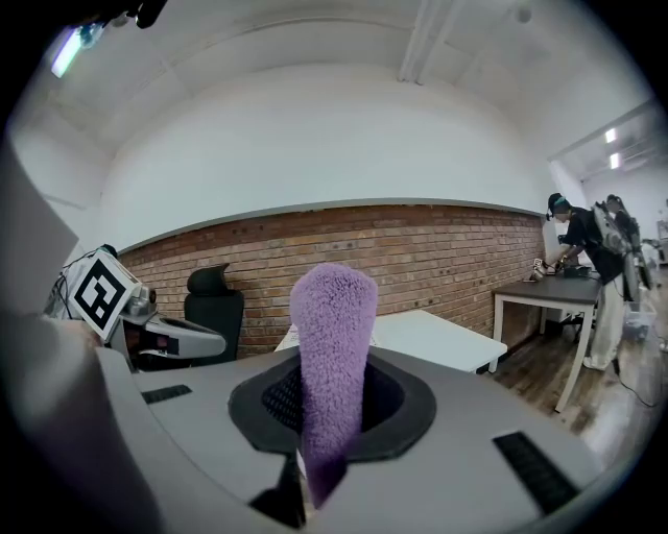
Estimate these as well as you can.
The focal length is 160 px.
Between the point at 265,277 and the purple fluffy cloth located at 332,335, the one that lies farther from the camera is the point at 265,277.
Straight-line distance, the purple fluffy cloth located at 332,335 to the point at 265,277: 94.6 cm.
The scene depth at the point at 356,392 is 6.3 cm.
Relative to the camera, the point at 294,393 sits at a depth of 6.4 cm.
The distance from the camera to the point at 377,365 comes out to 6.7 cm.
